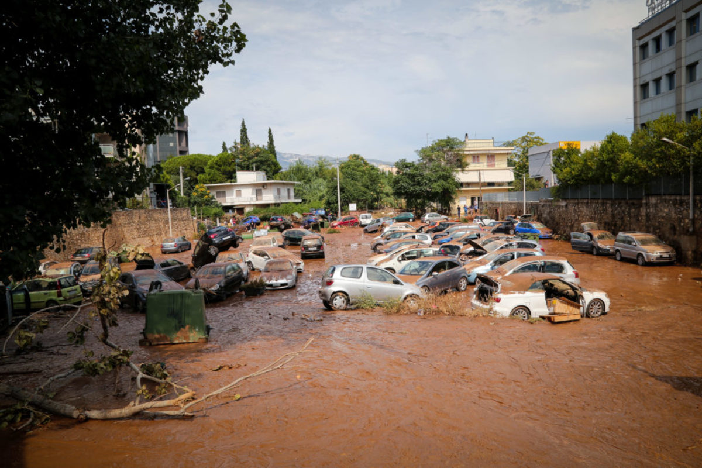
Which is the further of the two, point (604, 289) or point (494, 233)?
point (494, 233)

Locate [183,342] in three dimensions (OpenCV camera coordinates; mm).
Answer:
(-4065, 2632, 11711)

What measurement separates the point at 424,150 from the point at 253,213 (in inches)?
976

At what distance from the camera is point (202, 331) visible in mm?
11820

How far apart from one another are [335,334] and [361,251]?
2341 centimetres

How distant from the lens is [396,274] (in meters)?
19.5

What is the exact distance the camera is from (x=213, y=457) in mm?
5918

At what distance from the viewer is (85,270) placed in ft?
77.4

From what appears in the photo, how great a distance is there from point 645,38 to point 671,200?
66.3 feet

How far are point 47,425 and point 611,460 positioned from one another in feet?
24.5

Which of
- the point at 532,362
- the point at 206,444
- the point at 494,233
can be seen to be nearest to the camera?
the point at 206,444

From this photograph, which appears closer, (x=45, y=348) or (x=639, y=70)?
(x=45, y=348)

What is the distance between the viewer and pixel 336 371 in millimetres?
9336

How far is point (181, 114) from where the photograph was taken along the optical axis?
9.61 m

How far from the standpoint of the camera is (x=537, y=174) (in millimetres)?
68812

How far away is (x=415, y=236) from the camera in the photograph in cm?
3334

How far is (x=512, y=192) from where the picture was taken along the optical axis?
55.6m

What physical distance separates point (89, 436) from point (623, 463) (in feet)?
22.4

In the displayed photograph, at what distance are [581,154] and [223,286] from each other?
33.8 metres

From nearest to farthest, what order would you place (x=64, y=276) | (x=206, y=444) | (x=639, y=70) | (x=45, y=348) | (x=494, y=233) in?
1. (x=206, y=444)
2. (x=45, y=348)
3. (x=64, y=276)
4. (x=494, y=233)
5. (x=639, y=70)

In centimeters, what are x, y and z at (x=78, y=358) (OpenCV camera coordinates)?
(-616, 282, 1090)

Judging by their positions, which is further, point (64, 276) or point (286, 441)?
point (64, 276)

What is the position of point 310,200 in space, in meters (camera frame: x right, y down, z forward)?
(-6.71, -5.46, 79.75)
